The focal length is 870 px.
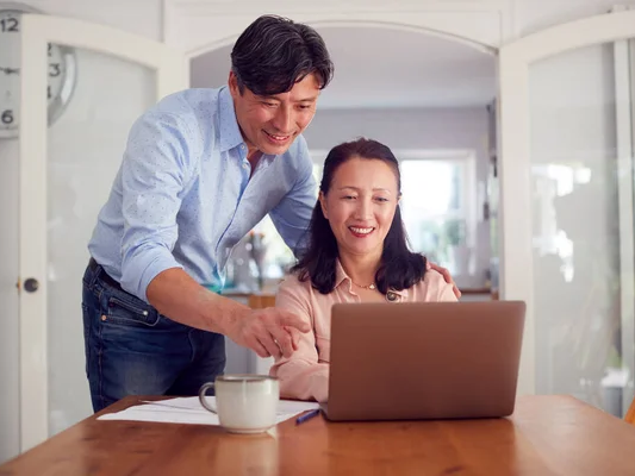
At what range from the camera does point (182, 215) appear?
77.4 inches

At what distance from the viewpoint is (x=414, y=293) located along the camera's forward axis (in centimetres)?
201

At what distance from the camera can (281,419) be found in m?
1.32

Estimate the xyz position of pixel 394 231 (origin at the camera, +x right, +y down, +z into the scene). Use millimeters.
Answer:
(194, -16, 2170)

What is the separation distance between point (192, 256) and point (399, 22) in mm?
2272

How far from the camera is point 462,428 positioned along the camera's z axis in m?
1.26

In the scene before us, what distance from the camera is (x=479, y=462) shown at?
3.41 ft

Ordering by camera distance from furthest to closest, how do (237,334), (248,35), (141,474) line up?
(248,35), (237,334), (141,474)

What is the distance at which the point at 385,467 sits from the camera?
102cm

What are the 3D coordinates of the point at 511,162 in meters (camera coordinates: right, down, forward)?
(0.85, -0.33, 3.81)

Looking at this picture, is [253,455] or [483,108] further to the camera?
[483,108]

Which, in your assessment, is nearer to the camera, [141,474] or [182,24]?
[141,474]

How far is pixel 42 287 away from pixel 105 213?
173 cm

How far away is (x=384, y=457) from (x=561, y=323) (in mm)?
2987

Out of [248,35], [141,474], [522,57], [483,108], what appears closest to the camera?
[141,474]

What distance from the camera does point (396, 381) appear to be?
4.18 feet

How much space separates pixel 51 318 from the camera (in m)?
3.78

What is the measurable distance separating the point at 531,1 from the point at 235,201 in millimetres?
2448

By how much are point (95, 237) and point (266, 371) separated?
314cm

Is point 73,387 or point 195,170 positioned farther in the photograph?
point 73,387

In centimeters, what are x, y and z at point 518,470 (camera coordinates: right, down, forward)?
(23, 27, 100)

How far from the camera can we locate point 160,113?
1826mm

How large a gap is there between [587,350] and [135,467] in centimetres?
319
